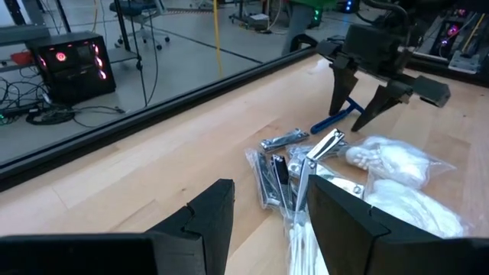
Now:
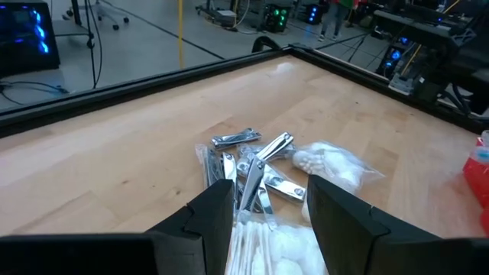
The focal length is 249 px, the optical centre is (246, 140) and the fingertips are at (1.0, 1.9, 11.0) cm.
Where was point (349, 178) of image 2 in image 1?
[412, 172]
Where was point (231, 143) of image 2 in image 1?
[280, 145]
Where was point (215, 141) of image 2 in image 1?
[263, 145]
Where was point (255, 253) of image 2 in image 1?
[317, 255]
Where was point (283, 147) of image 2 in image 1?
[333, 144]
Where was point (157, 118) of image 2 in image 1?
[206, 127]
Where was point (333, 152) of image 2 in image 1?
[390, 145]
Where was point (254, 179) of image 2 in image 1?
[306, 179]
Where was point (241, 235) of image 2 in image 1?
[301, 237]
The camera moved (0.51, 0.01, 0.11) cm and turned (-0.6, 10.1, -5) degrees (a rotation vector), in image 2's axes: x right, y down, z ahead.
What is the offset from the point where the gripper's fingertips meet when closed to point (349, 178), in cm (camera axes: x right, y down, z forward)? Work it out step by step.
Same point in image 1: (412, 172)
Lens distortion: small
With the camera's turn undone = (412, 172) rotated by (0.6, -10.1, 5) degrees = (352, 178)
Disparity in x = 352 - 349 = 3 px, too small to triangulate
Estimated depth ≈ 28.3 cm
Right of the camera = (x - centre x) × depth / focal length = (349 - 246) × 28.3 / 249 = 11.7 cm
Down from the camera = (y - centre y) × depth / focal length = (178 - 140) × 28.3 / 249 = 4.3 cm
Offset = (right, down, depth) - fingertips = (11.7, 4.3, 28.3) - (1.0, 1.9, 11.0) = (10.7, 2.4, 17.3) cm
Between the fingers? no
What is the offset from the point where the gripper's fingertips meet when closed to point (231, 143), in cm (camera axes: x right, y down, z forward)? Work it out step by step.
Same point in image 1: (280, 145)
Lens distortion: small
With the camera's turn undone = (280, 145) rotated by (0.6, -10.1, 5) degrees = (235, 143)
Disparity in x = 235 - 231 = 4 px, too small to triangulate
Estimated depth ≈ 31.0 cm
Right of the camera = (x - centre x) × depth / focal length = (231 - 246) × 31.0 / 249 = -1.9 cm
Down from the camera = (y - centre y) × depth / focal length = (143 - 140) × 31.0 / 249 = 0.4 cm
Offset = (right, down, depth) - fingertips = (-1.9, 0.4, 31.0) - (1.0, 1.9, 11.0) = (-2.9, -1.5, 20.0) cm
Between the fingers? no
